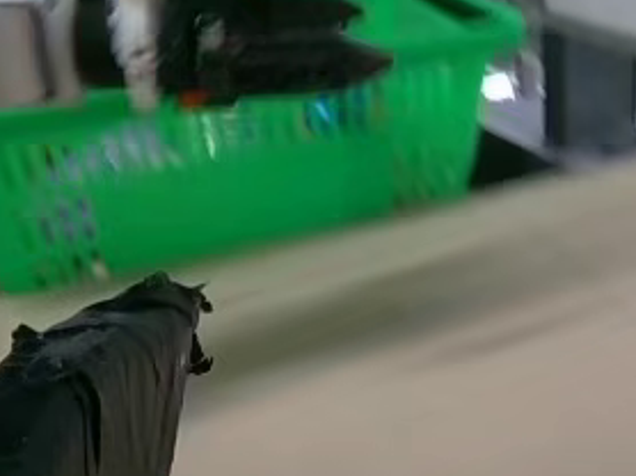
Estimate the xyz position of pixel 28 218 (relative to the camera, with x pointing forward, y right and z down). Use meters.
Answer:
(0.540, -0.167, -0.011)

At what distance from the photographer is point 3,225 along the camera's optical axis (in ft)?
1.76

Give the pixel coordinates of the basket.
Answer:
[252,152]

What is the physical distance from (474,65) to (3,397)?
1.653 ft

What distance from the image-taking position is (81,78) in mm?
393

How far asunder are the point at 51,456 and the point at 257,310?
44.1cm

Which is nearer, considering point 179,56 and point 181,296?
point 181,296

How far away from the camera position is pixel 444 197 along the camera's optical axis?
23.60 inches

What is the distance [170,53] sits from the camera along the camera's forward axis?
37.8 centimetres

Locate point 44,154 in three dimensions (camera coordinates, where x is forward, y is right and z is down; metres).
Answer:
(0.518, -0.151, -0.046)

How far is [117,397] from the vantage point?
7.8 centimetres

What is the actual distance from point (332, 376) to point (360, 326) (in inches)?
1.80

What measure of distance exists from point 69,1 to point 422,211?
28.6 cm

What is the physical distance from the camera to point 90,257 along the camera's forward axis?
562 millimetres

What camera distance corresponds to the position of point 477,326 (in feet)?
1.53

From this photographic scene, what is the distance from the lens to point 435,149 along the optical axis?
57.9 cm

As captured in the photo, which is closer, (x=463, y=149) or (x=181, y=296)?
(x=181, y=296)
